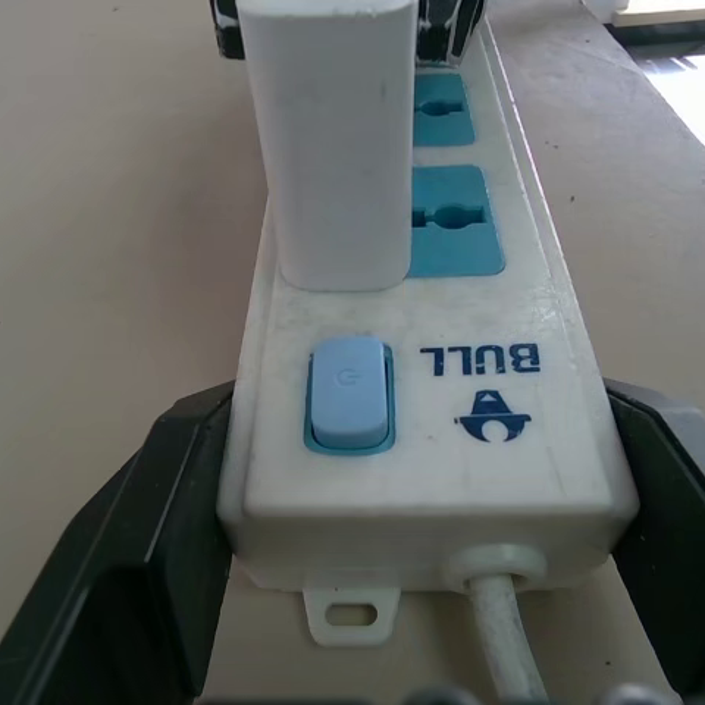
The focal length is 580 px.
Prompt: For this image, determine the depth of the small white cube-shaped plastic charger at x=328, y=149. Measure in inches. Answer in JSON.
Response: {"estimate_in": 3.4}

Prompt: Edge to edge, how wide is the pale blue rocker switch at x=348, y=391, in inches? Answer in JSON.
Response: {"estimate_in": 0.4}

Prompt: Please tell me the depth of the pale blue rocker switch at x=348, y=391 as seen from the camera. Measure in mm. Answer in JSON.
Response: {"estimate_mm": 85}

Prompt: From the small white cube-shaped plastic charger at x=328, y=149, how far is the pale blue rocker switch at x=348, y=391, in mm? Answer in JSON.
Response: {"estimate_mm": 36}

